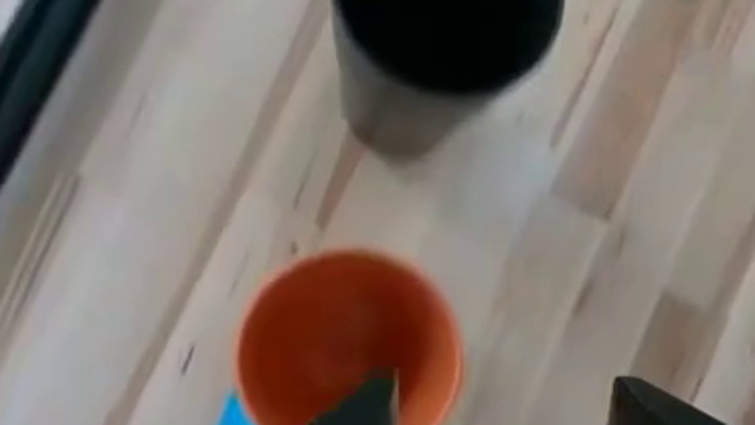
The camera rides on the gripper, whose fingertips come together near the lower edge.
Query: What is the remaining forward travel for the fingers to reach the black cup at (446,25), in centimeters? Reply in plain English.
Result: Along the gripper's pointing direction, the black cup at (446,25) lies ahead of the fingertips by 21.9 cm.
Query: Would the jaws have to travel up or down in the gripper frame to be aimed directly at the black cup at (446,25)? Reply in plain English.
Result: To aim directly at the black cup at (446,25), the end effector must shift, in its own frame, up.
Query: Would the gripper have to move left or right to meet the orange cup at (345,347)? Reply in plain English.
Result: From the hand's current position, the orange cup at (345,347) is to the left.
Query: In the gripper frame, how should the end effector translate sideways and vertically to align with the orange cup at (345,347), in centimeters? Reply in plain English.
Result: To line the gripper up with the orange cup at (345,347) in its own frame, it should move 6.4 cm left and 7.5 cm down.
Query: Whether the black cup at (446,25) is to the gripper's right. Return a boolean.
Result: false
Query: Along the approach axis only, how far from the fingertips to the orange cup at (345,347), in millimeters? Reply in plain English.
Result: The axial distance from the jaws to the orange cup at (345,347) is 190 mm.
